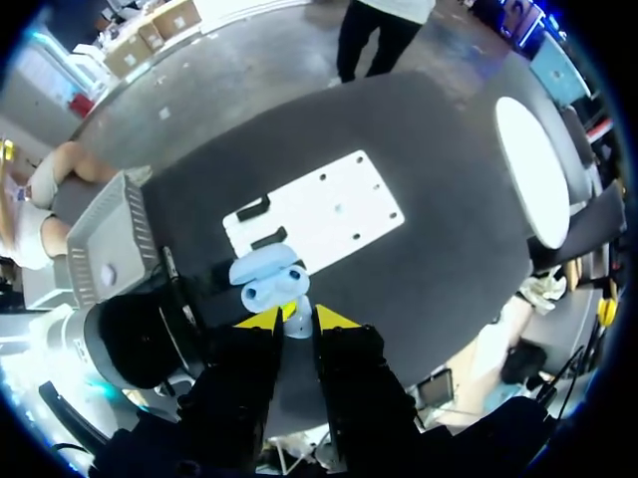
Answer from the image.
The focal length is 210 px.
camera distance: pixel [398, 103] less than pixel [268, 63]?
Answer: Yes
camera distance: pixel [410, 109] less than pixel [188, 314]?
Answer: No
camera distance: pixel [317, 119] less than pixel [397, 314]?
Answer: No
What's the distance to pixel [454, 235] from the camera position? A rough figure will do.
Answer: 354 millimetres.
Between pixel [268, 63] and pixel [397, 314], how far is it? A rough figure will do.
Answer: 1874 millimetres
